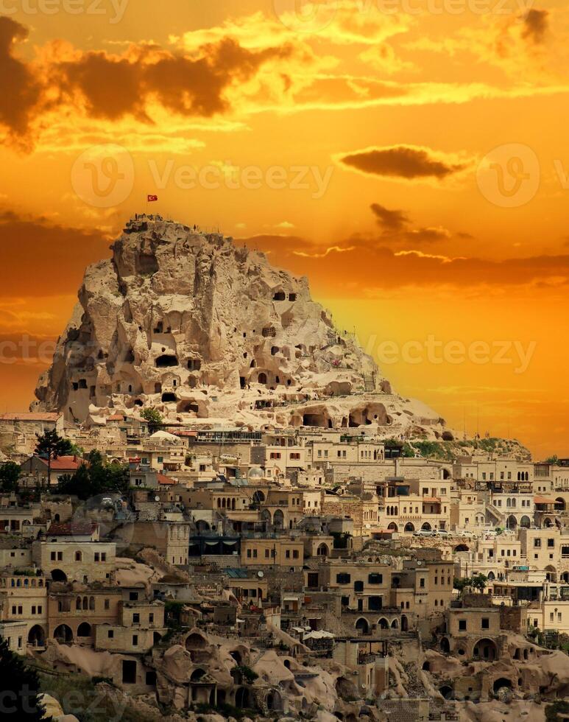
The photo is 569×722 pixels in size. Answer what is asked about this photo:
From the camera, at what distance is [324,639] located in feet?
259

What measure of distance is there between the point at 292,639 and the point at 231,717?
5.89m

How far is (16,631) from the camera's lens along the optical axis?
7281cm

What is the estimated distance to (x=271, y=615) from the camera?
260 feet

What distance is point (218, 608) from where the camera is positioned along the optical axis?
257ft

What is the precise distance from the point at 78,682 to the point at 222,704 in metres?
4.64

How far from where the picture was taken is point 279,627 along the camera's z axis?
79062 mm

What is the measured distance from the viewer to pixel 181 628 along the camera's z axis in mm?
75562

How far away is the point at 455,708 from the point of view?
7856cm

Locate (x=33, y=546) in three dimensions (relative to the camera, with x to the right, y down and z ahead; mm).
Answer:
(-7784, 5741, 79312)

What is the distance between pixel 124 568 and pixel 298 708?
26.5ft

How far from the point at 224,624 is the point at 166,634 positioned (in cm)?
298

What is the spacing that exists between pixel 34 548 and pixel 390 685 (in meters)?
11.8

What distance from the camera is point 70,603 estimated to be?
7525 centimetres

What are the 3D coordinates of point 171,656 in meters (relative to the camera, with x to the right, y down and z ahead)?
(-3.28, 8.54, 73.94)

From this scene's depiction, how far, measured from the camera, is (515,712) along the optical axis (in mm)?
79688

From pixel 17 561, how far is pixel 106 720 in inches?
382

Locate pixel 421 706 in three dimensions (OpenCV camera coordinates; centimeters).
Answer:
(415, 1047, 7750)
